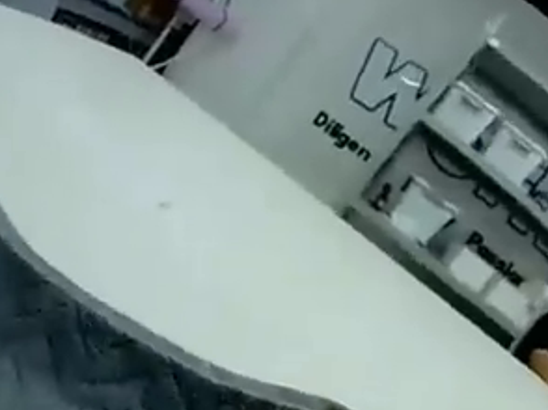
How far away from the viewer does the point at (328, 287) sit (centimetres)? Answer in a sentence.
From the lens, the point at (328, 287) is about 43.6cm away.
I need to know which is nearer the camera, the point at (478, 13) or the point at (235, 176). Answer in a sentence.
Comparing the point at (478, 13) and the point at (235, 176), the smaller distance from the camera belongs to the point at (235, 176).
Report the depth difference of the point at (487, 77) with respect to the point at (79, 276). [centimetres] Answer in a sentence.
The difference in camera distance, the point at (487, 77) minus the point at (79, 276), is 193.9cm.
Would you say the point at (129, 136) is behind the point at (390, 172), depth-wise, from the camera's view? True or false?
false
Tell me how far it is between the point at (390, 172) and the point at (487, 77). [centimetres] Answer in a sentence.
The distance separating the point at (390, 172) and the point at (487, 77) is roughly 89.2cm.
